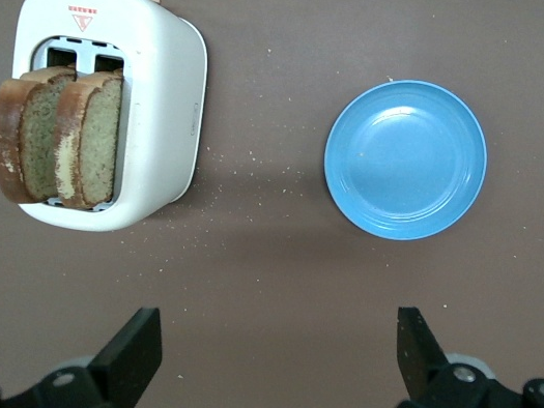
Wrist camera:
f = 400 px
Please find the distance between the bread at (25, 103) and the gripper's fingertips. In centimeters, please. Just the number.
24.9

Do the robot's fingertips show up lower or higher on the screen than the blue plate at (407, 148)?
Lower.

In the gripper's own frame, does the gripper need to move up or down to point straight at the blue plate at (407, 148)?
up

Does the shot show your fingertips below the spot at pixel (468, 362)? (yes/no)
No.

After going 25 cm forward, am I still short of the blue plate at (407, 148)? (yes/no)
Yes.

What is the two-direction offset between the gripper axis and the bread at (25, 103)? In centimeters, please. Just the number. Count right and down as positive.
(-19.1, -9.5)

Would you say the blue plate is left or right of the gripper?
right

